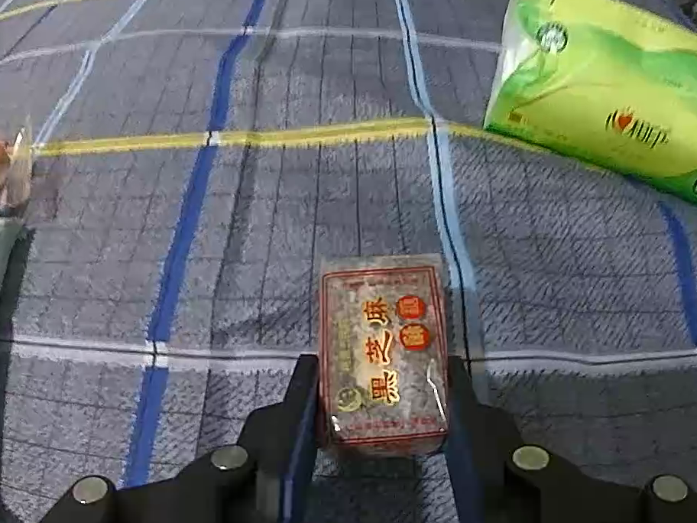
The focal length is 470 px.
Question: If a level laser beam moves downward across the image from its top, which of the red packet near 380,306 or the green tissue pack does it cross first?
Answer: the green tissue pack

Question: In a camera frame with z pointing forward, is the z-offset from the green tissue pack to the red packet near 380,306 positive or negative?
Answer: negative

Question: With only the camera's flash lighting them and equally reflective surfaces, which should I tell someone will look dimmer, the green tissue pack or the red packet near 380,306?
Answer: the green tissue pack

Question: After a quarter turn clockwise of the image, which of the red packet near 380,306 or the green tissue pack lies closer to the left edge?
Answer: the red packet

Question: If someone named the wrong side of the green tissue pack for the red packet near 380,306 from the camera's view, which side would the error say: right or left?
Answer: right

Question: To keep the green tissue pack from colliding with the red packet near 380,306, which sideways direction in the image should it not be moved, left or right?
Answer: left

